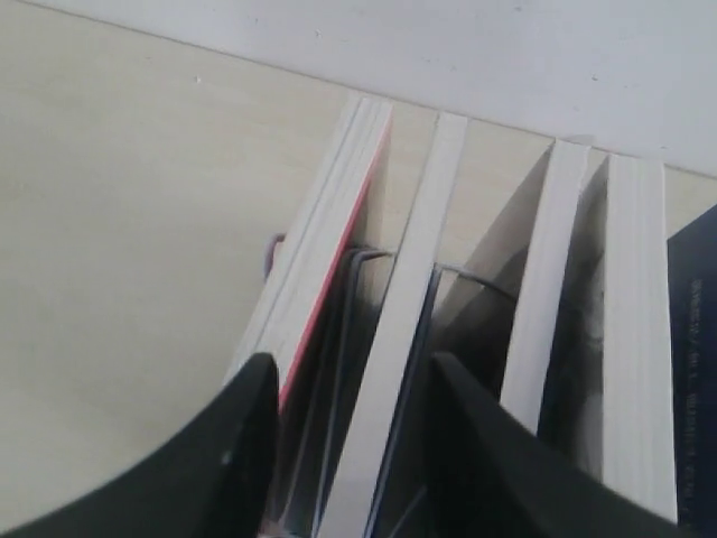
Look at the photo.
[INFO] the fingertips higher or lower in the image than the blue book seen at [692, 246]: lower
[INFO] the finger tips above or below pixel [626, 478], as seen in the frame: above
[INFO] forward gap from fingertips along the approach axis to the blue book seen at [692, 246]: 3 inches
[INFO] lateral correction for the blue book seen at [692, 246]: right: 5 inches
